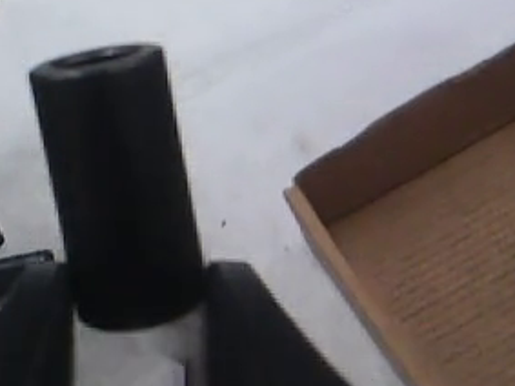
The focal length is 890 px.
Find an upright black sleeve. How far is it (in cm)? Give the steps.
Position in the image: (112, 183)
Edge pixels: (93, 49), (146, 328)
Apparent size = sqrt((146 - 93)**2 + (328 - 49)**2) = 284 px
Real size ~ 3.6 cm
Distance = focal length * real size / apparent size = 890 * 3.6 / 284 = 11.3 cm
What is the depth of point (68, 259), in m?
0.117
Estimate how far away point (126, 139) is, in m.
0.111
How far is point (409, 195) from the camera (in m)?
0.375
